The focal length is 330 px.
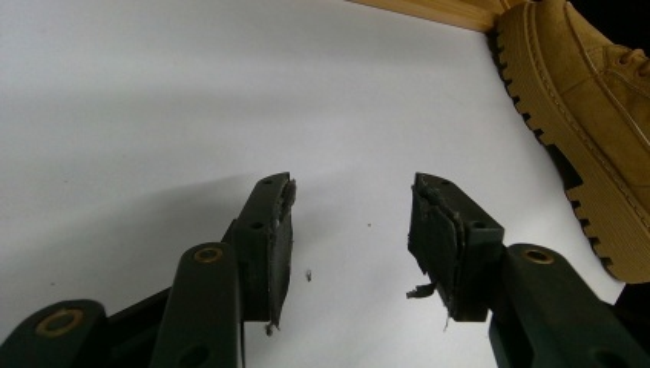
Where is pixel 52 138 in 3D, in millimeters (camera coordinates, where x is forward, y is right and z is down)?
(104, -86, -14)

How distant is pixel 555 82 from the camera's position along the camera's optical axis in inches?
11.80

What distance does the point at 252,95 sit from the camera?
15.2 cm

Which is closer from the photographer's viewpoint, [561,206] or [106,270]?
[106,270]

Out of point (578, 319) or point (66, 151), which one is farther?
point (66, 151)

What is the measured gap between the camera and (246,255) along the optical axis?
0.073 metres

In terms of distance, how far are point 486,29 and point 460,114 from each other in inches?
5.76

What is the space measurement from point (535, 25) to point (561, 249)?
0.206 metres

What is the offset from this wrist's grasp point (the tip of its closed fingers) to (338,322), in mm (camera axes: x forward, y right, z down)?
(22, -4, 49)

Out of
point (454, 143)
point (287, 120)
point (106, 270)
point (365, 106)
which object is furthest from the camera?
point (454, 143)

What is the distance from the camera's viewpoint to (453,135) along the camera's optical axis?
235 mm

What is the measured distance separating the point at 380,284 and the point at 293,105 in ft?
0.313

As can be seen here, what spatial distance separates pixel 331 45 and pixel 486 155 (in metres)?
0.144

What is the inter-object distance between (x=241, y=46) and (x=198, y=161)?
2.57 inches

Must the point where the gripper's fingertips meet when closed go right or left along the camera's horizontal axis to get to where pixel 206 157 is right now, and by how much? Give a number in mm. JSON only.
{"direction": "left", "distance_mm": 56}

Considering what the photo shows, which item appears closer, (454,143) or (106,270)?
(106,270)

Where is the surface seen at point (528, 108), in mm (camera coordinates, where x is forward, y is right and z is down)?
(312, 192, -72)

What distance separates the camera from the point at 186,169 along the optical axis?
0.124 m

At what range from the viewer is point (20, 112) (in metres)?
0.102

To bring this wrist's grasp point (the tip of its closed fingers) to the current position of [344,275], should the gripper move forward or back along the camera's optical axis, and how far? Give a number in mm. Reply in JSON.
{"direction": "forward", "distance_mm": 32}

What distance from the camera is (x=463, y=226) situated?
0.246ft

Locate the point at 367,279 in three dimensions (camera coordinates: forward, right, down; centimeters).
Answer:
(15.1, 1.9, 4.3)

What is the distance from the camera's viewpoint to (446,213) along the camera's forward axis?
3.22 inches

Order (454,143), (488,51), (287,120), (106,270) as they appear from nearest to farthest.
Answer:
(106,270) < (287,120) < (454,143) < (488,51)

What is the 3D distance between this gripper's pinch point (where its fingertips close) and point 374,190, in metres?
0.063

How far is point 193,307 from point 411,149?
0.559 feet

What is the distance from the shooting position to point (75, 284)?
9.5cm
